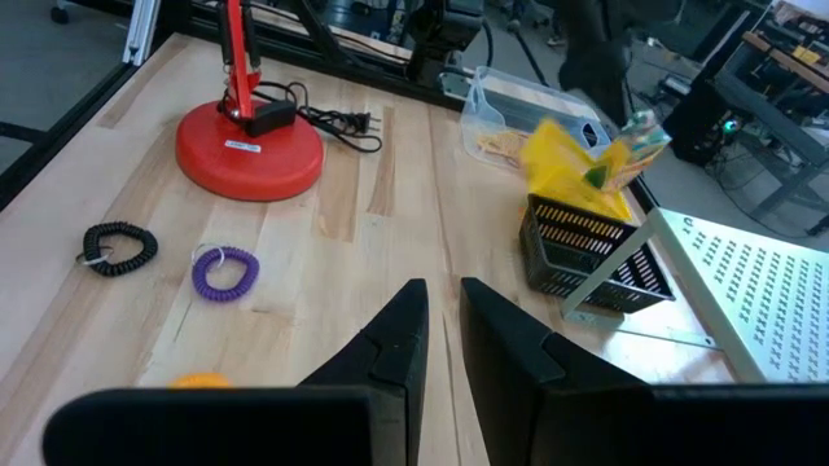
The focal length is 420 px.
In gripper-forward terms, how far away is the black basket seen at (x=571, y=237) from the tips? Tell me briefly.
384 millimeters from the fingertips.
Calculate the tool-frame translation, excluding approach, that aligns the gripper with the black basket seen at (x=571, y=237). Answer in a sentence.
Go 185 millimeters right and 136 millimeters down.
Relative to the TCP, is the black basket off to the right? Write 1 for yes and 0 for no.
1
